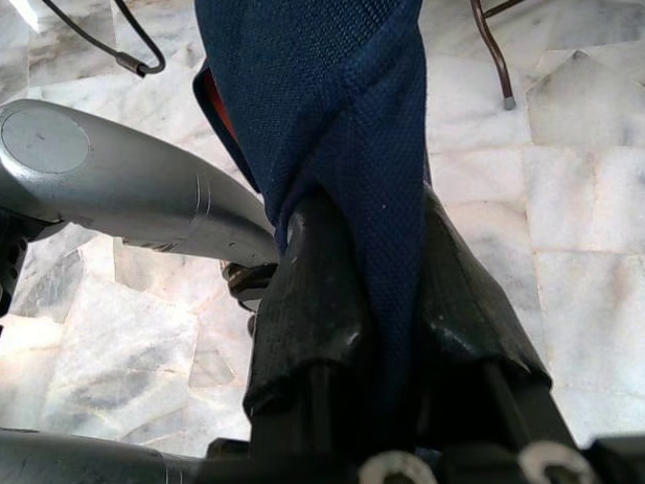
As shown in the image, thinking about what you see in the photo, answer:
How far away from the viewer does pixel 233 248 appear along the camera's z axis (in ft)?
1.384

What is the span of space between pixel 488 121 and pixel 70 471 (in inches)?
41.08

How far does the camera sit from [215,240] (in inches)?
15.57

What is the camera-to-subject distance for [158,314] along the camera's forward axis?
96.3cm

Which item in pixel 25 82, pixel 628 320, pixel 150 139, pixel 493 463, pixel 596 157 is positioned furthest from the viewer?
pixel 25 82

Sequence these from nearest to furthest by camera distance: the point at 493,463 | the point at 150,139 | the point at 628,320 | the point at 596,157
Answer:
the point at 493,463, the point at 150,139, the point at 628,320, the point at 596,157

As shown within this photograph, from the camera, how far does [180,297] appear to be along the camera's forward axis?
38.21 inches

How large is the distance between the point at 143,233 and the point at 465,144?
865 mm

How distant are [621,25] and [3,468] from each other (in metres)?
1.449

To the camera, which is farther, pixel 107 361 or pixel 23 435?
pixel 107 361

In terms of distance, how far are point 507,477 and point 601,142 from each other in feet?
3.608

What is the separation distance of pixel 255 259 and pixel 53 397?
2.510ft

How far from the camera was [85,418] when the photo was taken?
0.896m

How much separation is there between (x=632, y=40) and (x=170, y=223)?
4.107 ft

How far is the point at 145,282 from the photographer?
3.290 ft

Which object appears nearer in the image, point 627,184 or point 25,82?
point 627,184

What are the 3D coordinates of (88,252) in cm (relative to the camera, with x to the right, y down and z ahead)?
(-59.4, 2.6, 106.4)

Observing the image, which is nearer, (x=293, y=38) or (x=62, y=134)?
(x=293, y=38)

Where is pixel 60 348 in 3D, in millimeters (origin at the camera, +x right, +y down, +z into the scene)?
(-606, 246, 970)

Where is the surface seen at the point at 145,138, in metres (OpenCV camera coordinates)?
(-0.137, -0.081, 0.325)

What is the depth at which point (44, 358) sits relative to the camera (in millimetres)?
967

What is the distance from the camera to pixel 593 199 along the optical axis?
89.6 cm

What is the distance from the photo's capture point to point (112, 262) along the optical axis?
3.411ft
